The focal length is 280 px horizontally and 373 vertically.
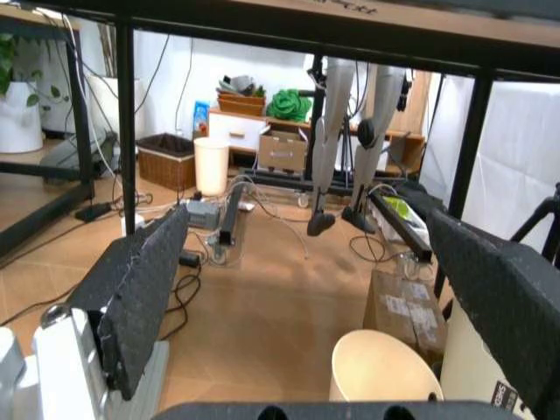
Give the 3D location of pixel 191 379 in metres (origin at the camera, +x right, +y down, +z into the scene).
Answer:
(-0.256, 0.370, 0.844)

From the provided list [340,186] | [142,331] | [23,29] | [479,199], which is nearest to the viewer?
[142,331]

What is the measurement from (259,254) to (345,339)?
32.62 inches

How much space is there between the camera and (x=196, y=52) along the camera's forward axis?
8.031ft

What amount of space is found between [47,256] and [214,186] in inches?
37.25

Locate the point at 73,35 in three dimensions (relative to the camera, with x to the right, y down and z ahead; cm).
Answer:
(-105.0, -69.2, 144.3)

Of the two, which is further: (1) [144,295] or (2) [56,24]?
(2) [56,24]

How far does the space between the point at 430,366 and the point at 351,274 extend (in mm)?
664

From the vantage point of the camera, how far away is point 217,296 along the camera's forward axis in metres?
1.16

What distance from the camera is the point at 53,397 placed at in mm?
56

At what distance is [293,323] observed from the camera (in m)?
1.09

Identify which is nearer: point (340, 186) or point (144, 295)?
point (144, 295)

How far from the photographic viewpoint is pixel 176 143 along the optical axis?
2206 millimetres

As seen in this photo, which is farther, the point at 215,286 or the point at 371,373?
the point at 215,286

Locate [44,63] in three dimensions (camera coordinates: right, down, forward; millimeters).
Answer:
(-1966, -957, 2368)

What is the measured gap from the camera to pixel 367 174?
1307 mm

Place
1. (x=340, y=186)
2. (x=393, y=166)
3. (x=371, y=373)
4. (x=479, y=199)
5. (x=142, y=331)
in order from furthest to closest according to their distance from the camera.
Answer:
(x=393, y=166)
(x=340, y=186)
(x=479, y=199)
(x=371, y=373)
(x=142, y=331)

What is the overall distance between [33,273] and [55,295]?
0.610ft

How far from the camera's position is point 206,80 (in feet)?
8.22

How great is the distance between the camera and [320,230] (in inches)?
48.62

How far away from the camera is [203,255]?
1.38 m

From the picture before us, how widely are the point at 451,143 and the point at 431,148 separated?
24.1 cm

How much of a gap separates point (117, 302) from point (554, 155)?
70.76 inches
